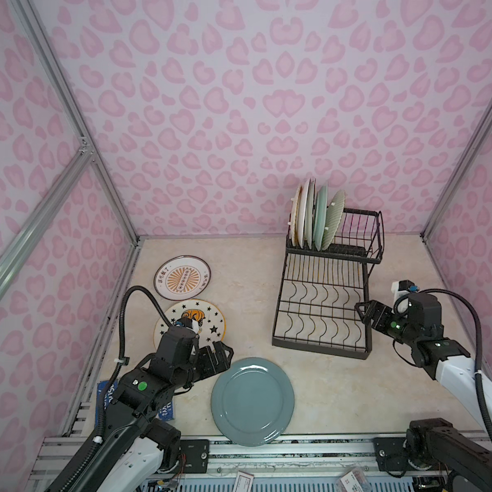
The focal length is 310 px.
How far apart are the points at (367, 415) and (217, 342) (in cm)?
45.1
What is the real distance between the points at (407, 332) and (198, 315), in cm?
61.3
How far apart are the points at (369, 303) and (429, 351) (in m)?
0.20
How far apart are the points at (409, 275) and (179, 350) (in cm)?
86.7
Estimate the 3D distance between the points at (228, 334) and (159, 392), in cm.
43.8
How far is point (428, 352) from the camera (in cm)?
61.0
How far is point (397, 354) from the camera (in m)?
0.72
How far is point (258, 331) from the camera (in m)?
0.96
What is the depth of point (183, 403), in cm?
83.3
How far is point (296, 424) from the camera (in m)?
0.80
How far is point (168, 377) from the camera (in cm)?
56.7
